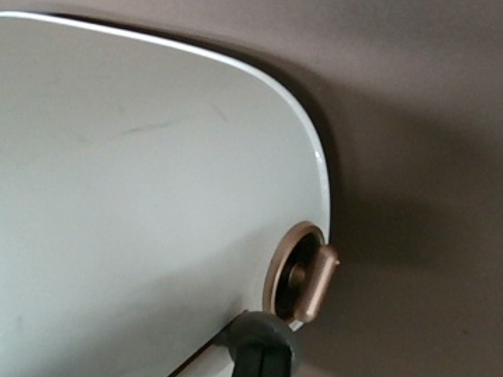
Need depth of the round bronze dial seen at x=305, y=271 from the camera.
Depth: 19.6 centimetres.
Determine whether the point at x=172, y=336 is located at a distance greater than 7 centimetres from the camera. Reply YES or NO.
YES.
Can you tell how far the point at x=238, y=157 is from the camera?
The camera is 17.3 centimetres from the point at x=238, y=157.
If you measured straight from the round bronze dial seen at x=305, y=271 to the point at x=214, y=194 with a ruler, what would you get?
Straight line: 5.4 centimetres.
